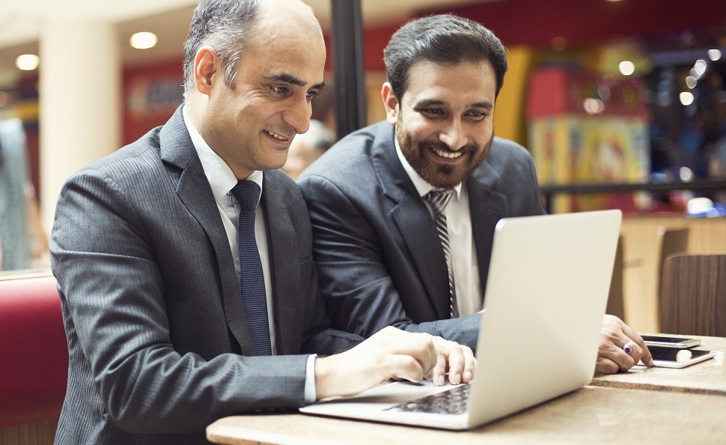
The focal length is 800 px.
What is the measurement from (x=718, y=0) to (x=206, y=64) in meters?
4.94

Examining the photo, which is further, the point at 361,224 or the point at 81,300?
the point at 361,224

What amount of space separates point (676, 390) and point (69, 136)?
552cm

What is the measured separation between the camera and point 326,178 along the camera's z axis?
6.30 ft

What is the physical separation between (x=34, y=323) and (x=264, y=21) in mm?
730

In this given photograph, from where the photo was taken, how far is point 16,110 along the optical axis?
235 inches

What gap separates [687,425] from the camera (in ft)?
3.32

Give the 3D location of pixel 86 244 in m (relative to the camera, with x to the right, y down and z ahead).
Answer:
(-0.43, 0.03, 1.24)

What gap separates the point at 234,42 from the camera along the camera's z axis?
146 cm

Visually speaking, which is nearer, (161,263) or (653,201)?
(161,263)

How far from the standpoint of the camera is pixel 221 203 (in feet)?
4.93

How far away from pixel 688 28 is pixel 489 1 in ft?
4.73

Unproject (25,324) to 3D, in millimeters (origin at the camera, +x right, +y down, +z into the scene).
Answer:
(-649, 196, 1528)

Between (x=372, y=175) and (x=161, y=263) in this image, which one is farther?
(x=372, y=175)

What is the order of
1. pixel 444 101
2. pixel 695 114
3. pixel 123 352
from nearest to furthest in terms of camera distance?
pixel 123 352, pixel 444 101, pixel 695 114

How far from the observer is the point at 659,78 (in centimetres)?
602

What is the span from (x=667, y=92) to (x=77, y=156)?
14.6ft

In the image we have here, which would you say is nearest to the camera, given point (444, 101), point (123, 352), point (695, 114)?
point (123, 352)

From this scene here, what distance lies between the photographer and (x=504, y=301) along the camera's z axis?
967 mm

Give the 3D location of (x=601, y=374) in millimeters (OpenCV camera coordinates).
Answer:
(415, 265, 1385)

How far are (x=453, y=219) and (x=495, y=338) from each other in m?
1.07

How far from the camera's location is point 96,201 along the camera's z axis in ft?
4.25

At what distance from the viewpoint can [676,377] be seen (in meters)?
1.33
